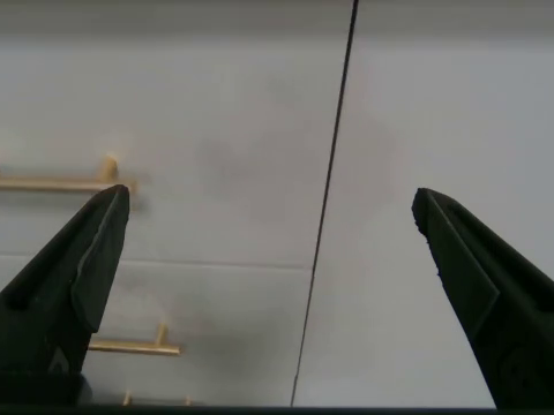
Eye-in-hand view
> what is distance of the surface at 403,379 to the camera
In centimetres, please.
Approx. 58.4 cm
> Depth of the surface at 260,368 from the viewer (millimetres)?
Approx. 530 mm
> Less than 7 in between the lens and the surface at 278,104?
No
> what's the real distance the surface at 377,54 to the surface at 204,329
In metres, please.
Approx. 0.356 m
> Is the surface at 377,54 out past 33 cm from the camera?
No
